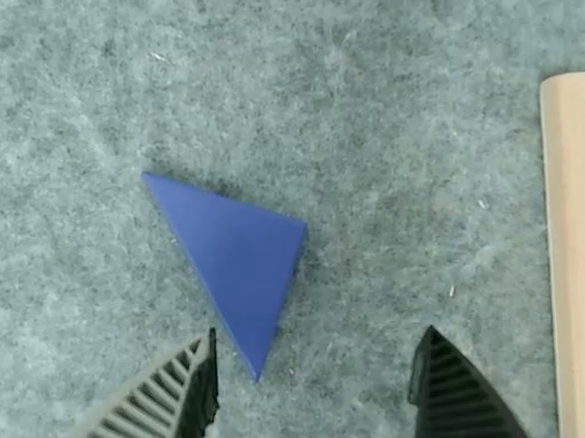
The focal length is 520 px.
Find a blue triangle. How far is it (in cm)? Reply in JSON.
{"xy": [232, 256], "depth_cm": 14.6}
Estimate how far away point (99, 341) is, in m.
0.152
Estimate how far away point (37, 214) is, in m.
0.150
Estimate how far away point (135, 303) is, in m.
0.153
